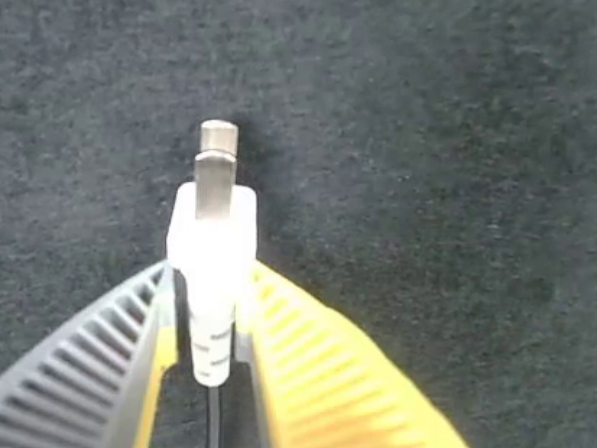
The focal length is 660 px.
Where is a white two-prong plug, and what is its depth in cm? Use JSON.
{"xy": [210, 252], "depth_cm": 11.4}
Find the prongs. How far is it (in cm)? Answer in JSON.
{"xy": [216, 165], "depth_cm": 11.0}
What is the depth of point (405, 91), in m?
0.122
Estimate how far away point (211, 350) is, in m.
0.129
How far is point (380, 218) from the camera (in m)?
0.133
